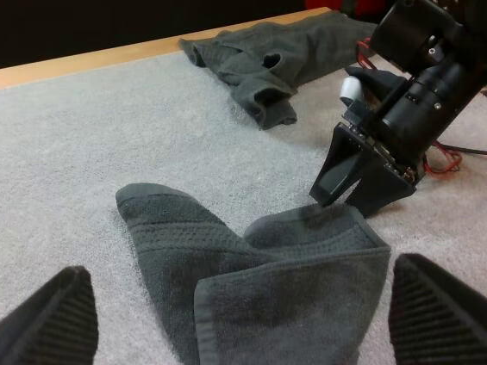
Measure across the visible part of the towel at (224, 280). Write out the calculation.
True span ≈ 20.5 cm
Endpoints: (141, 271), (378, 297)
Span in pixels = sqrt((378 - 141)^2 + (297 - 271)^2) = 238 px
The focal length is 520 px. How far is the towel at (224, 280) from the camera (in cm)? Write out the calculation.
Depth = focal length * true span / span in pixels = 520 * 20.5 / 238 = 44.8 cm
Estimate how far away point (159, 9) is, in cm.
123.1
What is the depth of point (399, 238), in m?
0.522
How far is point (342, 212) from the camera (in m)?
0.523
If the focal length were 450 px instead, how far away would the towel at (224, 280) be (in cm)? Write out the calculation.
Depth = focal length * true span / span in pixels = 450 * 20.5 / 238 = 38.8 cm
